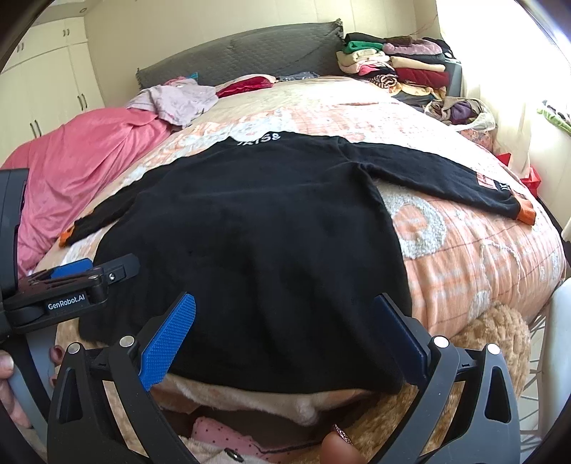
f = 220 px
- I'm trying to figure out how much farther back the spot at pixel (279, 94) is than the spot at pixel (131, 305). Any idea (cm)?
= 81.8
- Is the spot at pixel (405, 207) farther from the camera than the spot at pixel (233, 328), or is it the other way around?
= spot at pixel (405, 207)
- Tell me how far into the scene the spot at pixel (323, 265) sits, measured from the camera. (Unit: cm)
= 20.8
- Estimate depth: the spot at pixel (264, 407). (Unit: cm)
= 18.9
- What is the Euclidean distance between the spot at pixel (233, 328) and the spot at pixel (323, 265) (cm)?
= 10.6
- Estimate how far the spot at pixel (264, 407) lies from the spot at pixel (279, 94) in the physical scene. (Unit: cm)
= 127.3
